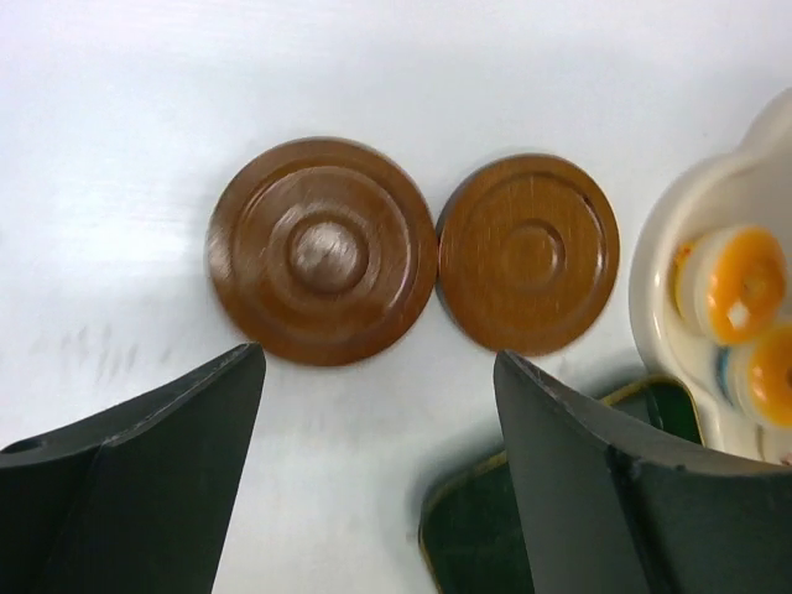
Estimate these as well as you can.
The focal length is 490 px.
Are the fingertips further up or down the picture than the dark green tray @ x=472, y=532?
up

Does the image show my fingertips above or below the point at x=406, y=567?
above

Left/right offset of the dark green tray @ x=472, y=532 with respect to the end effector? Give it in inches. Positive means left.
-2.0

